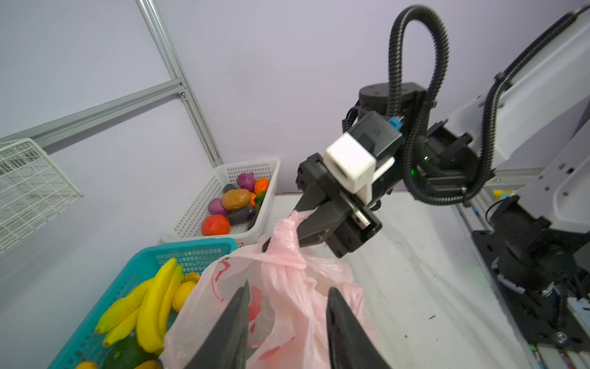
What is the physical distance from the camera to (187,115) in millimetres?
682

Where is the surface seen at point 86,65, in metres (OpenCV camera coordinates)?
(-0.422, -0.226, 0.429)

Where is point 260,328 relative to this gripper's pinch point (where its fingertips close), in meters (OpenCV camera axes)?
(-0.020, 0.045, 0.051)

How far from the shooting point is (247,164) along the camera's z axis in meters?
0.752

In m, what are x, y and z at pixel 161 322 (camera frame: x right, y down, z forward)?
(-0.253, 0.258, 0.408)

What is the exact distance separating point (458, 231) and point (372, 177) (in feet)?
1.502

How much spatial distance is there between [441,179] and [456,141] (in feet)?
0.135

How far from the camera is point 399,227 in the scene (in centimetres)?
51.0

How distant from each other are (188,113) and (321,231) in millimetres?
660

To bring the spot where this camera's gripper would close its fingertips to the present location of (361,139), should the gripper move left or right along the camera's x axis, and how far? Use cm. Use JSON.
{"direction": "right", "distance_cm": 5.1}

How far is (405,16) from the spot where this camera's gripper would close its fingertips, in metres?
0.194

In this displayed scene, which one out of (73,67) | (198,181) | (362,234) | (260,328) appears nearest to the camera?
(260,328)

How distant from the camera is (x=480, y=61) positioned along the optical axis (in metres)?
0.459

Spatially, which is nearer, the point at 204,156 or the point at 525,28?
the point at 525,28

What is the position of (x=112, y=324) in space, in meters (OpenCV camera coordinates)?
(-0.314, 0.237, 0.368)

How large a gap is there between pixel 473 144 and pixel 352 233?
0.154 meters

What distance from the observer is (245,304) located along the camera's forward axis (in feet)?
0.263

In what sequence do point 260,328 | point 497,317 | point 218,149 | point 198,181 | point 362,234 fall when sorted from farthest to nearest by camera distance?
point 218,149, point 198,181, point 497,317, point 362,234, point 260,328

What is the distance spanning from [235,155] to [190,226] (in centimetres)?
28.6

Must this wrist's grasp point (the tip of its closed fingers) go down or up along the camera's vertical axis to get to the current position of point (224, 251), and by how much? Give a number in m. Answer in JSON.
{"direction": "down", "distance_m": 0.092}

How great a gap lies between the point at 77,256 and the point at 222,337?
538mm

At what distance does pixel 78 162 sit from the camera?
1.361 ft

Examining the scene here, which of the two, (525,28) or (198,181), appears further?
(198,181)

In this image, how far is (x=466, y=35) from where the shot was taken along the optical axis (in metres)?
0.442

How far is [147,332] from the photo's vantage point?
0.377 metres

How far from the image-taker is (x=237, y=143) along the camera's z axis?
0.739 metres
